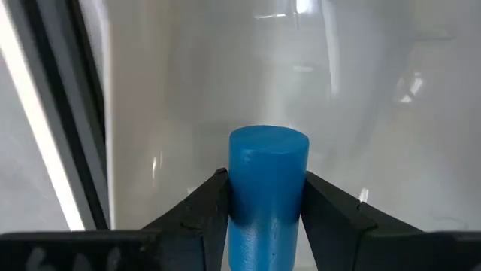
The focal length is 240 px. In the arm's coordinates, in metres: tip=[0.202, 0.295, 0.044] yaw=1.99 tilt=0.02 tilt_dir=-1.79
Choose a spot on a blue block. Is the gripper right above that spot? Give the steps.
Blue block: pixel (267, 169)
Where the gripper would land: (265, 180)
Offset right in the image ≈ -0.001 m
Offset up in the image ≈ 0.016 m
Image right, in the arm's axes = (cos(yaw), sin(yaw)) = (cos(1.99), sin(1.99)) = (-0.407, 0.913)
Image up, in the arm's axes = (-sin(yaw), cos(yaw)) = (-0.913, -0.407)
Move = offset right · image right + offset up · image up = -0.001 · (-0.407, 0.913) + 0.016 · (-0.913, -0.407) = (-0.014, -0.007) m
New position = tip + move = (0.202, 0.295) + (-0.014, -0.007) = (0.188, 0.288) m
Length of the move = √((-0.014)² + (-0.007)²) = 0.016 m
Lined up (within 0.02 m)? 0.016 < 0.02, so yes
